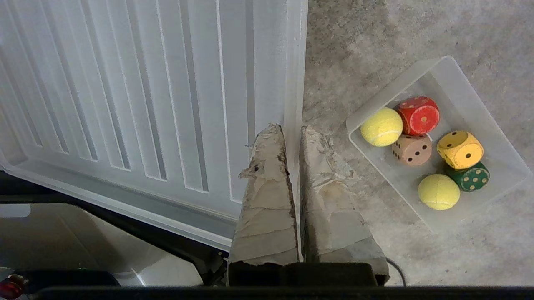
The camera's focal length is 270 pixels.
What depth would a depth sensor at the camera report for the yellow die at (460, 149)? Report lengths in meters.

0.432

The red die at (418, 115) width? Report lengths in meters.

0.054

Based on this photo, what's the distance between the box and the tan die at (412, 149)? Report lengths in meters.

0.163

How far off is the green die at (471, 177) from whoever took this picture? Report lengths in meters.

0.449

